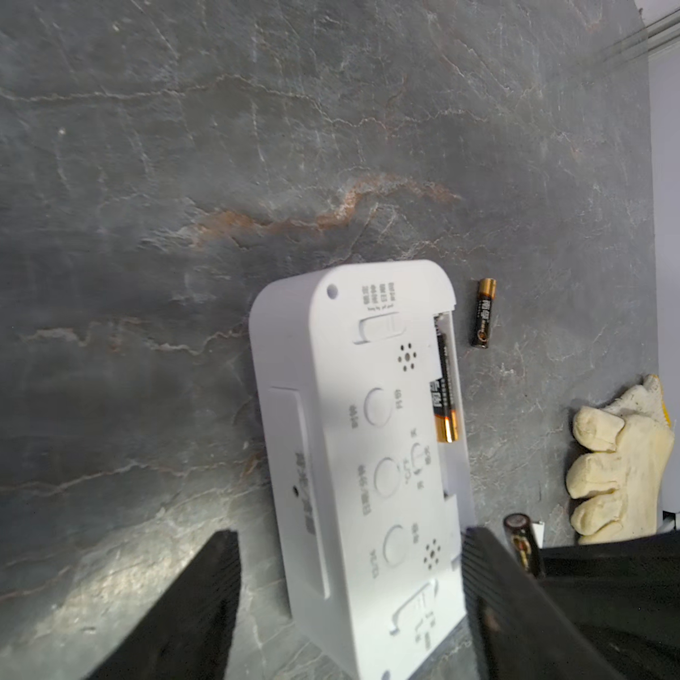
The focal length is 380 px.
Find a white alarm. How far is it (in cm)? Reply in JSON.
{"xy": [351, 331], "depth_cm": 12.1}
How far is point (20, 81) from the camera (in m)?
0.108
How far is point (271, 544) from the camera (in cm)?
15.2
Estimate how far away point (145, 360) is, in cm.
12.6
